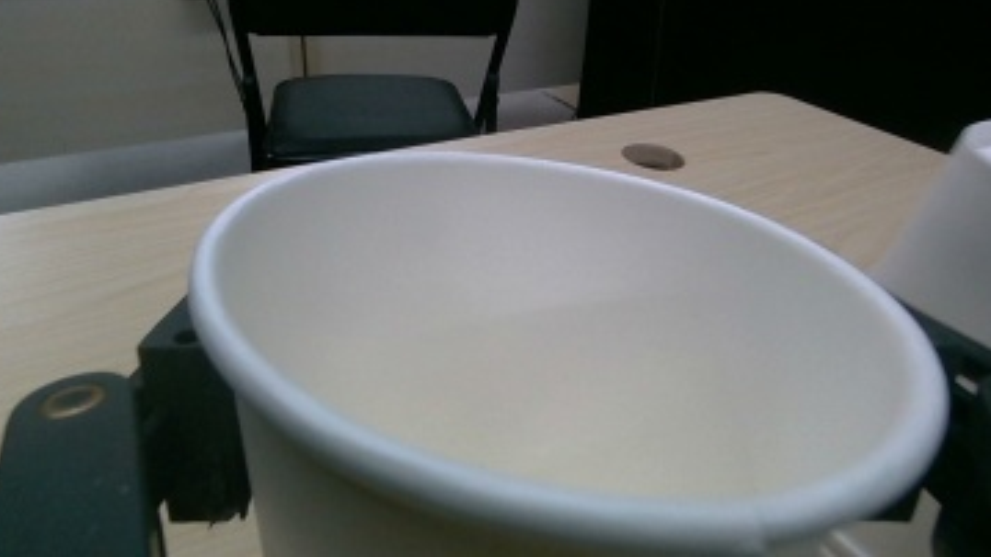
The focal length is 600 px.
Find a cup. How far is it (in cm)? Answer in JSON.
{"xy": [556, 362], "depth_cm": 10.5}
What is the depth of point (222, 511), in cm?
7.4
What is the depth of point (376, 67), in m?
1.547
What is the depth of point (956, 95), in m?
1.038
